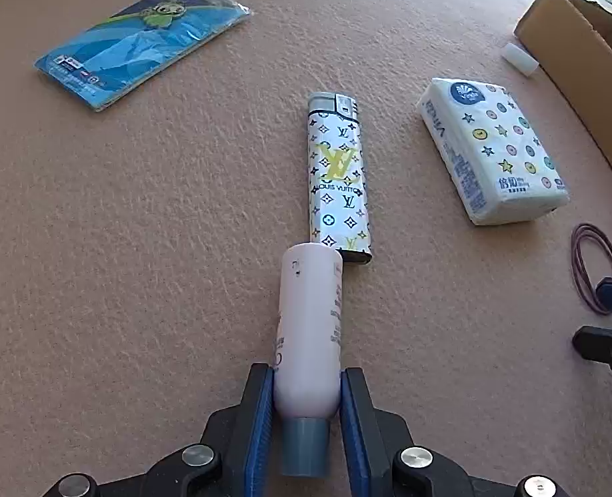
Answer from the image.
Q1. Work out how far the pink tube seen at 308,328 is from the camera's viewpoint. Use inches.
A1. 5 inches.

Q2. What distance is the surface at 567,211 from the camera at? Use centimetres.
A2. 21 centimetres.

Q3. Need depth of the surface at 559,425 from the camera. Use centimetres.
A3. 15 centimetres.

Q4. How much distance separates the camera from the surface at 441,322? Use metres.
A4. 0.15 metres.

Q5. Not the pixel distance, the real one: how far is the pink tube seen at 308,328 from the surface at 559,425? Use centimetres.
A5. 13 centimetres.

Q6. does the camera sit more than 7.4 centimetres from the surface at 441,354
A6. Yes.

